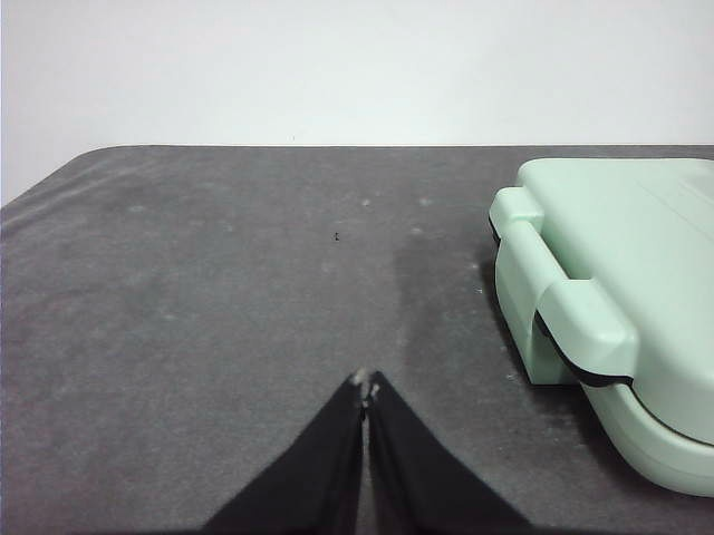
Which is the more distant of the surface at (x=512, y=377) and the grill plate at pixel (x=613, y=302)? surface at (x=512, y=377)
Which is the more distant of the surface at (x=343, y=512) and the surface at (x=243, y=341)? surface at (x=243, y=341)
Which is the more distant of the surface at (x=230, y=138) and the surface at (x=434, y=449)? surface at (x=230, y=138)
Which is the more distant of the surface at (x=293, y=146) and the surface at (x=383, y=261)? surface at (x=293, y=146)
